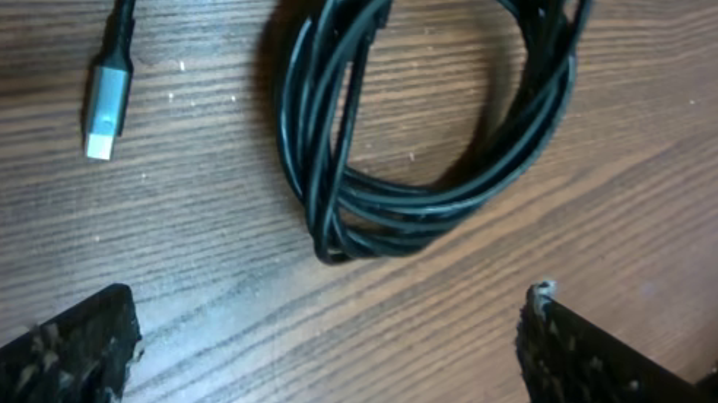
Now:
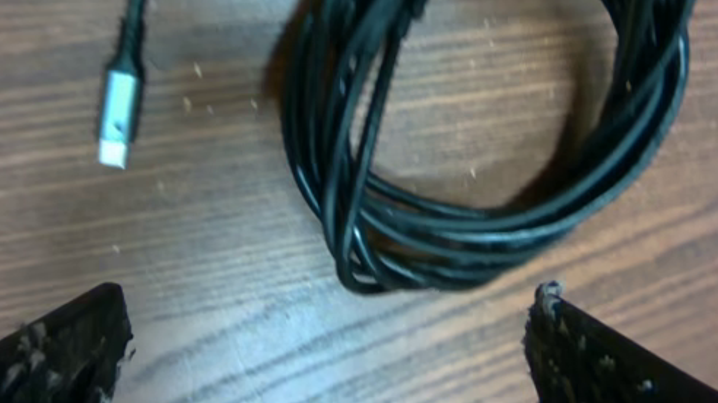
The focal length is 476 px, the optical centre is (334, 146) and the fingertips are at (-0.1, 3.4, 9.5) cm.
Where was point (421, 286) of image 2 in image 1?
[375, 254]
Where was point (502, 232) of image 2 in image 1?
[439, 205]
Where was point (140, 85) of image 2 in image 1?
[129, 79]
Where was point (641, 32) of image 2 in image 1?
[550, 49]
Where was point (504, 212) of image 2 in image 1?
[439, 188]
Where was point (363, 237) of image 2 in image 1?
[337, 214]
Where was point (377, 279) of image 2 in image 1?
[343, 251]
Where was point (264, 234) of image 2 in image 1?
[239, 216]
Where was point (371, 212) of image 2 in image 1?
[341, 193]
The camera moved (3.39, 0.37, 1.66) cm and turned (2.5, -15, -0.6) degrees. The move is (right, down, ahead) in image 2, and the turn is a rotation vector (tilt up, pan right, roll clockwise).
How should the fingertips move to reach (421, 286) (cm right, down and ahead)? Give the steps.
Same point in image 1: (375, 254)
Lens distortion: small
Without the rotation = (375, 254) rotated by (-2.5, 15, 0.6) degrees = (506, 285)
Disparity in x = 506 − 421 = 85 px
Pixels from centre = 506 − 334 = 172 px
Depth = (focal length × move right − pixels from centre × move ahead) / disparity = (476 × 3.39 − 172 × 1.66) / 85 = (1613.64 − 285.52) / 85 = 1328.12 / 85 = 15.6 cm
Right of the camera = (x − centre x) × depth / focal length = (421 − 334) × 15.6 / 476 = 2.9 cm
Down from the camera = (y − centre y) × depth / focal length = (286 − 146) × 15.6 / 476 = 4.6 cm
From the fingertips = (right, down, depth) − fingertips = (2.9, 4.6, 15.6) − (-0.1, 3.4, 9.5) = (3.0, 1.2, 6.1) cm
Between the fingers? no
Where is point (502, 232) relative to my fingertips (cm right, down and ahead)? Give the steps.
Same point in image 1: (439, 205)
Lens distortion: small
Without the rotation = (439, 205) rotated by (-2.5, 15, 0.6) degrees = (582, 235)
Disparity in x = 582 − 502 = 80 px
Pixels from centre = 582 − 334 = 248 px
Depth = (focal length × move right − pixels from centre × move ahead) / disparity = (476 × 3.39 − 248 × 1.66) / 80 = (1613.64 − 411.68) / 80 = 1201.96 / 80 = 15.0 cm
Right of the camera = (x − centre x) × depth / focal length = (502 − 334) × 15.0 / 476 = 5.3 cm
Down from the camera = (y − centre y) × depth / focal length = (232 − 146) × 15.0 / 476 = 2.7 cm
From the fingertips = (right, down, depth) − fingertips = (5.3, 2.7, 15.0) − (-0.1, 3.4, 9.5) = (5.4, -0.7, 5.5) cm
Between the fingers? no
